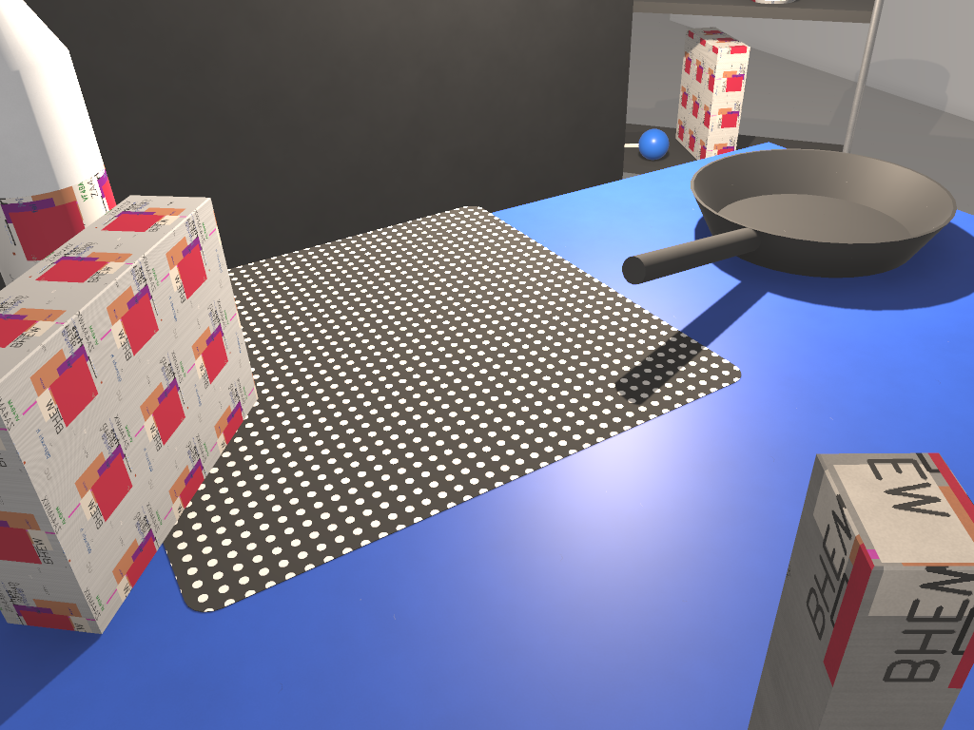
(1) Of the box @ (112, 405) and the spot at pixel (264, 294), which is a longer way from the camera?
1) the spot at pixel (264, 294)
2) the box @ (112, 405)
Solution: 1
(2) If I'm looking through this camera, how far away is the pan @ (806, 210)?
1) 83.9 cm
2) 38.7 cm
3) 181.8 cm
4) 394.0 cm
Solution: 1
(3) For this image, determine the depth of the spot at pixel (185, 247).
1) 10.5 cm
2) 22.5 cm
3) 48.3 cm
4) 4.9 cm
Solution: 3
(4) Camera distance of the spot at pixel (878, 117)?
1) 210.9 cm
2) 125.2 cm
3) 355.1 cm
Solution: 3
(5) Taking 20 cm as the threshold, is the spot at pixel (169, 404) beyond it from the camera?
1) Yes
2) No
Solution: 1
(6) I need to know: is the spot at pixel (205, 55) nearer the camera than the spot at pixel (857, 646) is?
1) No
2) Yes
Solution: 1
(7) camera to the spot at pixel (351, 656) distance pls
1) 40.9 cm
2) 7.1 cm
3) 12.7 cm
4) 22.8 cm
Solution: 1
